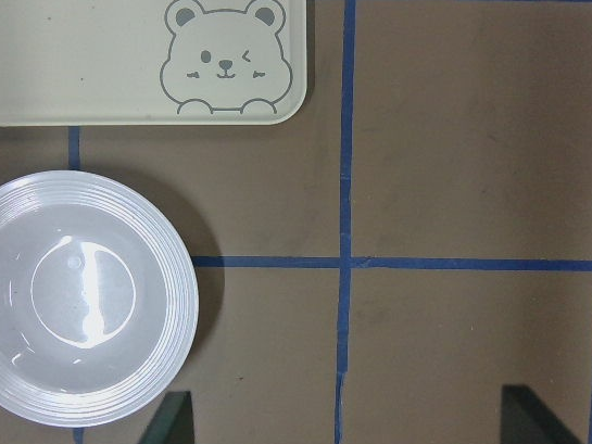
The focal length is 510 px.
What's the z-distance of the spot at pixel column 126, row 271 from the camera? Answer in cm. 46.1 cm
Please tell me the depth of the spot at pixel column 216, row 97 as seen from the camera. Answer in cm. 44.7 cm
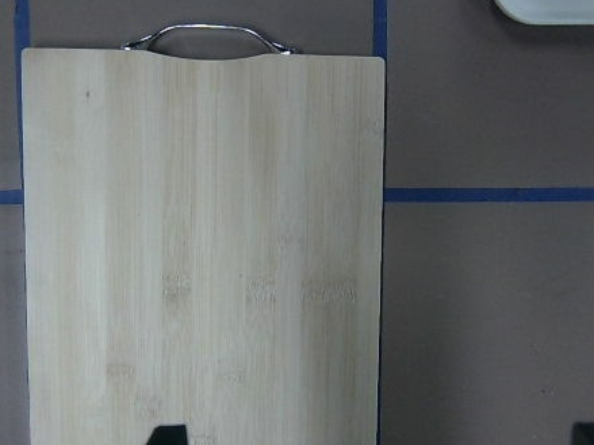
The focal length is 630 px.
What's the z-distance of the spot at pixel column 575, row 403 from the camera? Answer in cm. 45.8 cm
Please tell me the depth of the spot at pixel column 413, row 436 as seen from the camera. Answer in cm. 46.2 cm
